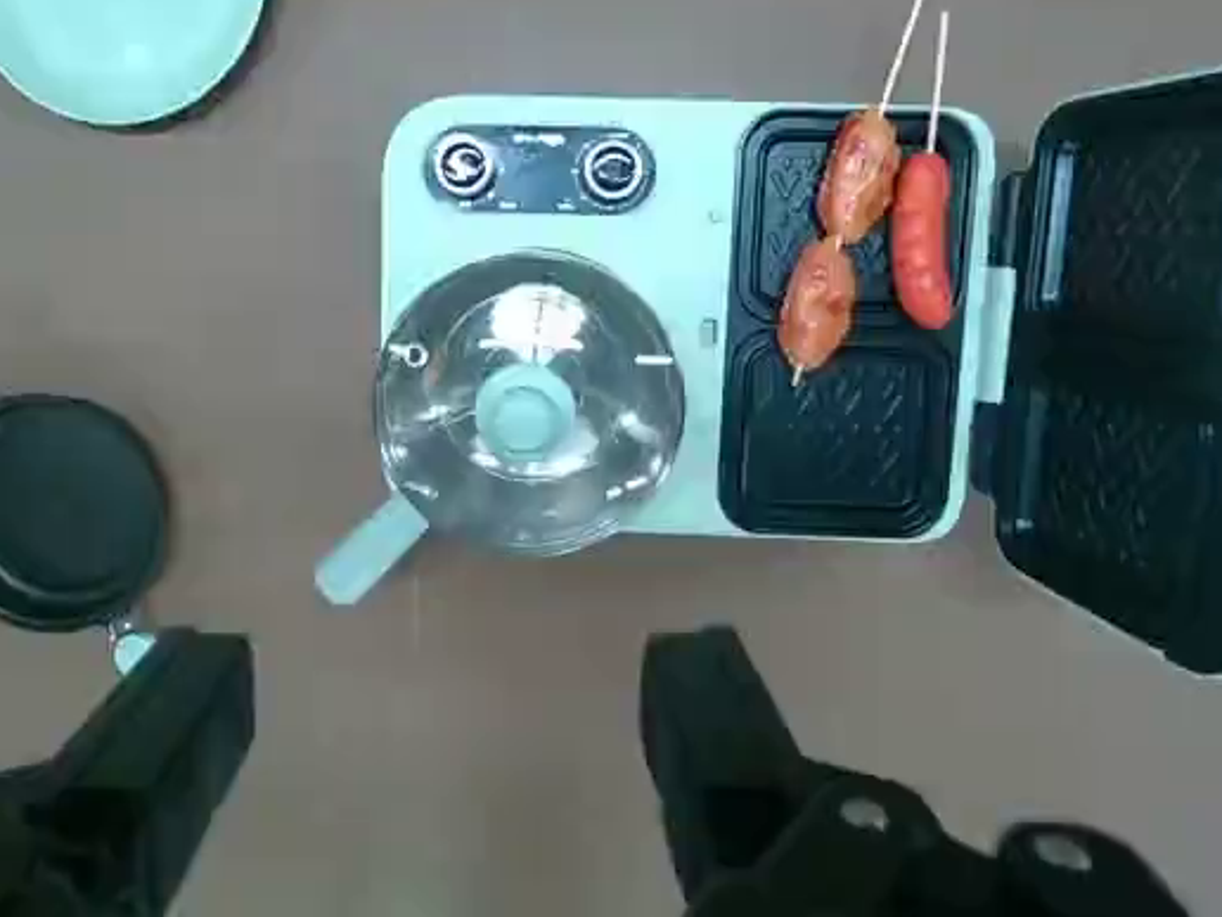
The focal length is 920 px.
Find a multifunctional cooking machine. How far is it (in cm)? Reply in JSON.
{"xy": [695, 138], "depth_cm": 52.6}
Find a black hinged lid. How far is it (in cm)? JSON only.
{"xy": [1133, 373], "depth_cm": 43.1}
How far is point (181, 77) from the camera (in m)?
0.58
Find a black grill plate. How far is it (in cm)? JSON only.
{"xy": [849, 444], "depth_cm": 54.7}
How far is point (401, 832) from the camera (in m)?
0.64
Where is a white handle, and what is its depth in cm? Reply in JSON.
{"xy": [372, 550], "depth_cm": 50.1}
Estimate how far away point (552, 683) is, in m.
0.62
